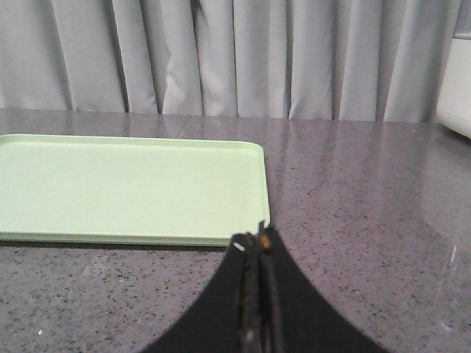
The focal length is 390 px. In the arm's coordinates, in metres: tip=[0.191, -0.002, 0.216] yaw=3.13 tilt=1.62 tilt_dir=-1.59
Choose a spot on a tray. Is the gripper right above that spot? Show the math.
Tray: at (118, 183)
Going straight down, the gripper lands: below the image
Error right in the image ≈ -0.150 m
Error up in the image ≈ 0.297 m
Image right, in the arm's axes = (cos(yaw), sin(yaw)) = (cos(3.13), sin(3.13)) = (-1.000, 0.012)
Image up, in the arm's axes = (-sin(yaw), cos(yaw)) = (-0.012, -1.000)
Move = error right * image right + error up * image up = -0.150 * (-1.000, 0.012) + 0.297 * (-0.012, -1.000) = (0.146, -0.299) m
Goal = tip + move = (0.191, -0.002) + (0.146, -0.299) = (0.337, -0.301) m
Length of the move = sqrt(0.146^2 + (-0.299)^2) = 0.333 m
Lined up (within 0.02 m)? 0.333 >= 0.02, so no
